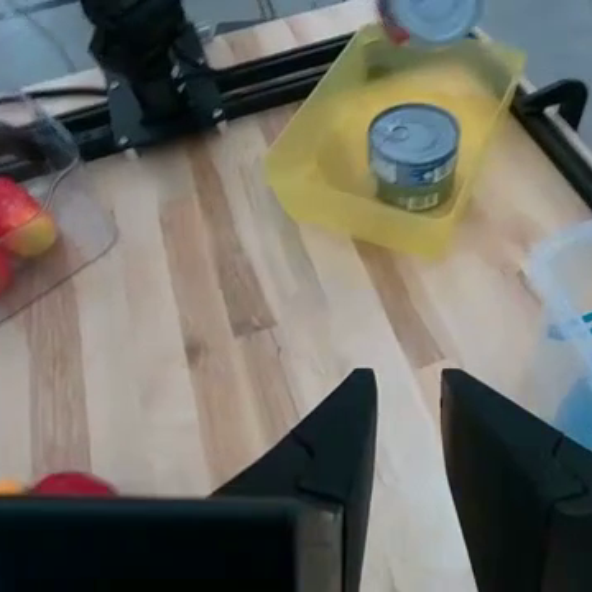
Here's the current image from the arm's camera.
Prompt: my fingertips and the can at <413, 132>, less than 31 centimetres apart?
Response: no

